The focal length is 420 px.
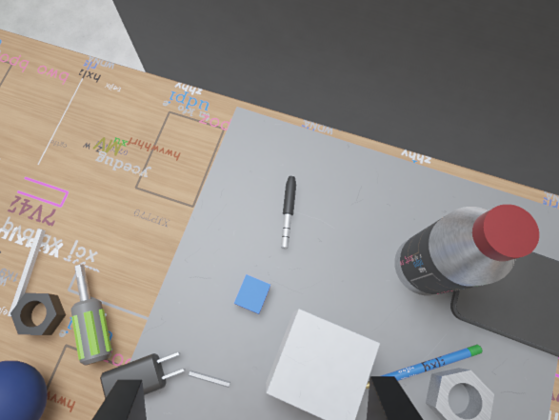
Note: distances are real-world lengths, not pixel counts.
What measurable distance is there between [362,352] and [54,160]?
310 mm

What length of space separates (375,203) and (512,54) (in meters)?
0.45

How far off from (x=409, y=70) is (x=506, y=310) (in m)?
0.52

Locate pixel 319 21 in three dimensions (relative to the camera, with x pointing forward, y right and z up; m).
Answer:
(0.702, 0.066, 0.315)

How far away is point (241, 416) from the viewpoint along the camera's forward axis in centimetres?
31.8

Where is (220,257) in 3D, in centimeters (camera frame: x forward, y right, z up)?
(35.1, -5.0, -4.0)

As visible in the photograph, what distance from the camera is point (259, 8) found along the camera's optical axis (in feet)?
2.34

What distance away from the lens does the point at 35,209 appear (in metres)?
0.36

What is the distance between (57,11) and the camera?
1.15 m

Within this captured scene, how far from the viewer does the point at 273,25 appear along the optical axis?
0.74m

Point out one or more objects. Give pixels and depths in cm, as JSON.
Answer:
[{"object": "pen", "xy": [434, 363], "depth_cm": 32.8}, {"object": "plug", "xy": [138, 370], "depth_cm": 30.8}, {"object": "screwdriver", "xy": [89, 324], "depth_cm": 31.0}, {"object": "block", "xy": [322, 369], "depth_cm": 27.5}, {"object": "bottle", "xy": [466, 249], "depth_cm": 25.2}]

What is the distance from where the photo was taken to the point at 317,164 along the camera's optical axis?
378 mm

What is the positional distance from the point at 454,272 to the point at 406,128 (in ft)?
2.33

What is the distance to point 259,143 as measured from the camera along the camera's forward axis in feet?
1.25

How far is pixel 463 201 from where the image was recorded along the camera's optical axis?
1.225 ft
